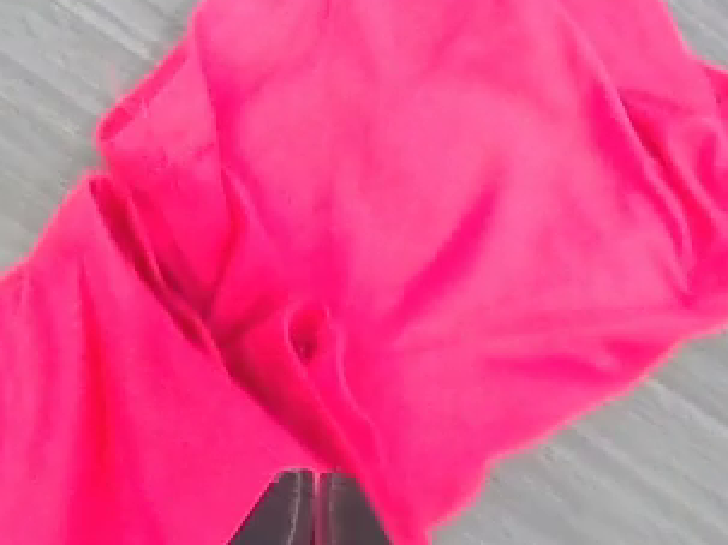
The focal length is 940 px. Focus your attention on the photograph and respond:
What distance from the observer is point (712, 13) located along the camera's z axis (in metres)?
0.364

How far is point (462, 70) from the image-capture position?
1.037 ft

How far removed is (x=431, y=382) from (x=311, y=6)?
126 mm

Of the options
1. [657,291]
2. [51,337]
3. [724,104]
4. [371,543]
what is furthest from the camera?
[724,104]

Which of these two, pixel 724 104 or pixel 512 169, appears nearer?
pixel 512 169

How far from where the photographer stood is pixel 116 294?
0.844 feet

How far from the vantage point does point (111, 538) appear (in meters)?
0.241

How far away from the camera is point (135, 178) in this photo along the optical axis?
27.4 cm

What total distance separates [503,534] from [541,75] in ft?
0.493

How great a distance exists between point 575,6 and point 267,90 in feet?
0.376

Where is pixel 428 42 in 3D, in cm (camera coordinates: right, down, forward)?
(2.1, -7.4, 31.6)

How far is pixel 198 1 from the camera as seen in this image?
30.0cm

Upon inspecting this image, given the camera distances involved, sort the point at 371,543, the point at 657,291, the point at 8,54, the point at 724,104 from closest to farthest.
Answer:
the point at 371,543, the point at 8,54, the point at 657,291, the point at 724,104

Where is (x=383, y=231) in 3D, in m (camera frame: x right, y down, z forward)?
(0.006, -0.012, 0.294)

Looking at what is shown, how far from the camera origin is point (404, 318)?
11.28 inches

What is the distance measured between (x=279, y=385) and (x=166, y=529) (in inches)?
1.95

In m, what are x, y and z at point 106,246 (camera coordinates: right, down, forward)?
(-0.071, -0.007, 0.261)

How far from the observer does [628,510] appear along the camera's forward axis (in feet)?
1.025

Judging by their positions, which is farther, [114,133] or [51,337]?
[114,133]

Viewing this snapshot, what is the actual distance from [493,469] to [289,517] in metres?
0.192

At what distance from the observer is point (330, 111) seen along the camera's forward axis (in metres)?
0.303

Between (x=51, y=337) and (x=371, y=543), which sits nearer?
(x=371, y=543)

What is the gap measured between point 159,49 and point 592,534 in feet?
0.680
